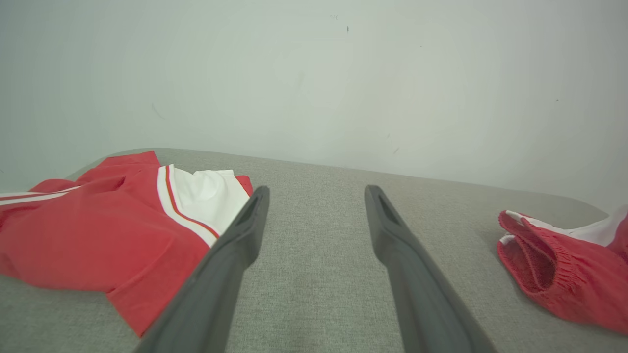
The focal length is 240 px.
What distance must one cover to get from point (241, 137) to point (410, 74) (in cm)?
41.9

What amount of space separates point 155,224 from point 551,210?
0.632 m

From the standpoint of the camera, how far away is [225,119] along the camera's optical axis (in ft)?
1.811

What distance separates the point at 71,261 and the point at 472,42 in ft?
2.376

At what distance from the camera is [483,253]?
0.922ft

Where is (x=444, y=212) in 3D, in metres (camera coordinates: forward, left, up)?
(0.349, -0.192, -0.039)

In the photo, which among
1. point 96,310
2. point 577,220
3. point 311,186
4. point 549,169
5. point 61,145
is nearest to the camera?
point 96,310

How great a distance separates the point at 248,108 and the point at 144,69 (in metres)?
0.232

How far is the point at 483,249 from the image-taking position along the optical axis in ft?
0.948

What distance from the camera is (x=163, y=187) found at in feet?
0.779

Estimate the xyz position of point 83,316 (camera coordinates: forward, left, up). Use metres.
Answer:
(0.164, 0.172, -0.097)

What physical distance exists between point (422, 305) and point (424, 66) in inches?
23.29

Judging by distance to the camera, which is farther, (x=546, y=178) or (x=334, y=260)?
(x=546, y=178)

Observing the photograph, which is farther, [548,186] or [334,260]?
[548,186]

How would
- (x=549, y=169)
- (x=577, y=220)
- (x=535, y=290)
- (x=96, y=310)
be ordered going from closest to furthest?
1. (x=96, y=310)
2. (x=535, y=290)
3. (x=577, y=220)
4. (x=549, y=169)

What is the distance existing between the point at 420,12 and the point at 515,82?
29.6 centimetres

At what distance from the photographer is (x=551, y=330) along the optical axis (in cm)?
20.8

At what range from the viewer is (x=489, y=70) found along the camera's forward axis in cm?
53.0

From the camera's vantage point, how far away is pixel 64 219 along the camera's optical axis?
0.176 metres

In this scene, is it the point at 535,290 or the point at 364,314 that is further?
the point at 535,290

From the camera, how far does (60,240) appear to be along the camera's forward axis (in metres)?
0.166

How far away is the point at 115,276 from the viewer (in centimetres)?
15.8

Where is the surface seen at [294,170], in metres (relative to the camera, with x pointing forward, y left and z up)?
(0.402, 0.034, 0.027)
